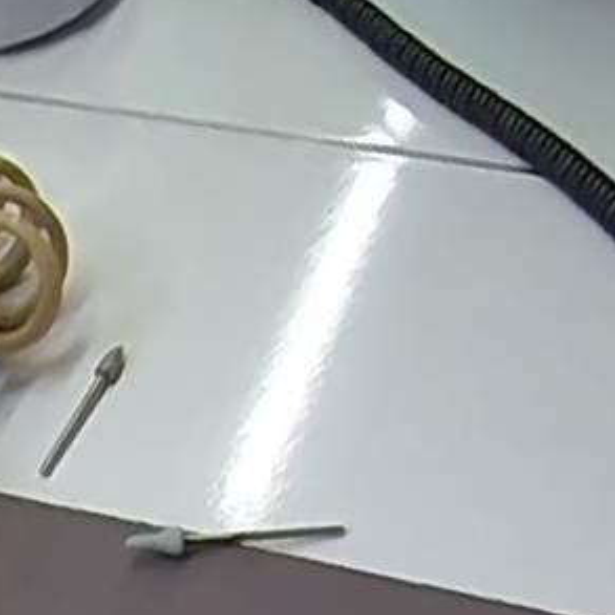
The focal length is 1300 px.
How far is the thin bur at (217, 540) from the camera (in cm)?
29.0
